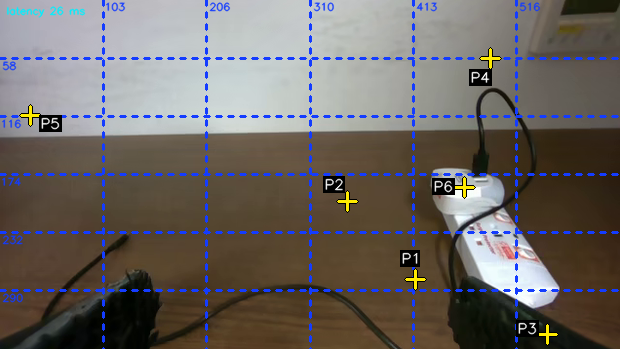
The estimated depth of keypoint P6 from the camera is 14 inches.
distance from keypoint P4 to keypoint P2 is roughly 15 inches
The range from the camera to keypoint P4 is 21 inches.
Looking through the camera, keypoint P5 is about 26 inches away.
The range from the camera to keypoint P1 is 12 inches.
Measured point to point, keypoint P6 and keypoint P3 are 12 inches apart.
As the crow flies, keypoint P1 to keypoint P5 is 32 inches.
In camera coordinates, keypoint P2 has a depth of 17 inches.
